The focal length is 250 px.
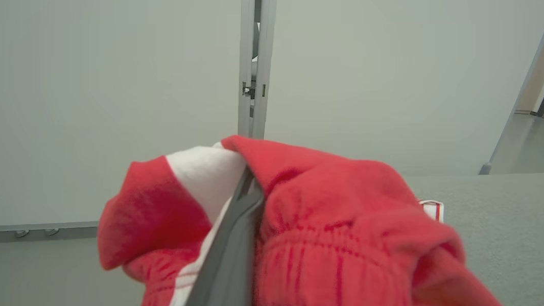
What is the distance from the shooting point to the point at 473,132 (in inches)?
35.03

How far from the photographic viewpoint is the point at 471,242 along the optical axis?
0.34 m

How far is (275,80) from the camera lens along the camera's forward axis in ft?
2.14

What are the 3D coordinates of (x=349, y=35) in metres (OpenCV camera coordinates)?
(0.202, -0.306, 0.645)

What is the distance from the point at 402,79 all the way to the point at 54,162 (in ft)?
3.20

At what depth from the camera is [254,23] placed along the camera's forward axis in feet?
1.94

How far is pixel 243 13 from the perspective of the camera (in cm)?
57.2

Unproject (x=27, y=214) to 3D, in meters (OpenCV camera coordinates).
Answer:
(-0.664, 0.169, 0.634)

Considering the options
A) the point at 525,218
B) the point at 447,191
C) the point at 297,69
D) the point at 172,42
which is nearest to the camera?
the point at 525,218

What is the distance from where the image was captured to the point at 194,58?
1.918 ft

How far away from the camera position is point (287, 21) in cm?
59.7

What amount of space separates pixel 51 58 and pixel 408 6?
34.61 inches

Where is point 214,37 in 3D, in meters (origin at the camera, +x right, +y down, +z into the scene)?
(-0.135, -0.275, 0.577)

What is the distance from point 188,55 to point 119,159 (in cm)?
32.8

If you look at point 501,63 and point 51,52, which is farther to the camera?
point 501,63

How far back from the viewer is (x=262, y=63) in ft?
2.06

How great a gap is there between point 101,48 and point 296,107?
1.620ft

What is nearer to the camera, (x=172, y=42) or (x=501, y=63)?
(x=172, y=42)

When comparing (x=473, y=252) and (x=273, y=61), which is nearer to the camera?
(x=473, y=252)

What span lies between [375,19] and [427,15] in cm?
16.0

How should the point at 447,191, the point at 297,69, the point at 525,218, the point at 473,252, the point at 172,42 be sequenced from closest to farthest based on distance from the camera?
the point at 473,252
the point at 525,218
the point at 447,191
the point at 172,42
the point at 297,69

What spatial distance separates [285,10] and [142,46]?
0.35 metres

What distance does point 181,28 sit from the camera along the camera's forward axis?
0.55 m
